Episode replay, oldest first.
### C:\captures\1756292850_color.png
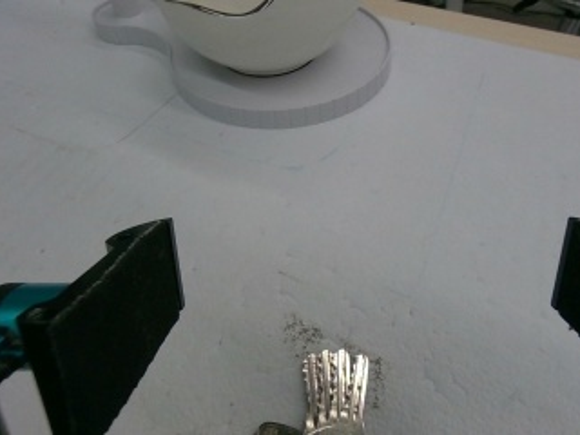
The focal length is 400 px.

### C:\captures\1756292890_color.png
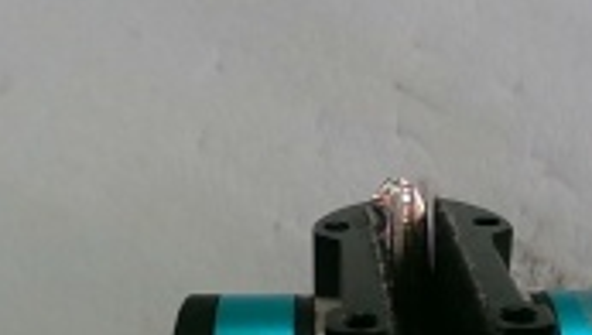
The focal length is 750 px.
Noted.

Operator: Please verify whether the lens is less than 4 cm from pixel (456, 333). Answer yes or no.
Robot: No
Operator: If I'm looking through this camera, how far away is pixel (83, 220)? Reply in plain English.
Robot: It's 18.0 cm away.
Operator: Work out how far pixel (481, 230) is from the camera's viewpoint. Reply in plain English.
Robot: The depth is 10.5 cm.
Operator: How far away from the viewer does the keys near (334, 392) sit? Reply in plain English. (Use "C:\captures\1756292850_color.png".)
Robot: I'd estimate 16.1 cm.
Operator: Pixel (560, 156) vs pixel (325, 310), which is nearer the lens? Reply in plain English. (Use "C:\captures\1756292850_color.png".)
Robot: Pixel (325, 310).
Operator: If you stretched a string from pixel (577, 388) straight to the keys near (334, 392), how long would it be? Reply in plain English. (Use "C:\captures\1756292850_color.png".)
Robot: Estimated: 10.2 cm.
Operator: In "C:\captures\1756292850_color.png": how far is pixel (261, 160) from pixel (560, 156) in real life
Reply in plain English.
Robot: It's about 19.0 cm.
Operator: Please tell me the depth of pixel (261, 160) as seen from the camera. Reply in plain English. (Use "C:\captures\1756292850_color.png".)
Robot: Around 24.9 cm.
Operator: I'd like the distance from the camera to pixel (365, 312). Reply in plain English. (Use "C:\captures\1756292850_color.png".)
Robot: That's 18.2 cm.
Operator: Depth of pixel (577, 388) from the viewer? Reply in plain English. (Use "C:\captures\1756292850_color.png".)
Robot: Pixel (577, 388) sits about 15.4 cm away.
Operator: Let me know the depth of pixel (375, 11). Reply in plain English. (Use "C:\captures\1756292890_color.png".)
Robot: Pixel (375, 11) sits about 18.0 cm away.
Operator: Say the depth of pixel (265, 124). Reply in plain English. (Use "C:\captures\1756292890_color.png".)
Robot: Somewhere near 17.8 cm.
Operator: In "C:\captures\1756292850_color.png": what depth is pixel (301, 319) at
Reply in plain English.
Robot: That's 18.3 cm.
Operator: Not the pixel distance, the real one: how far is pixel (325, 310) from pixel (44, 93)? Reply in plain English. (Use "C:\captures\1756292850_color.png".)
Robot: Estimated: 26.6 cm.
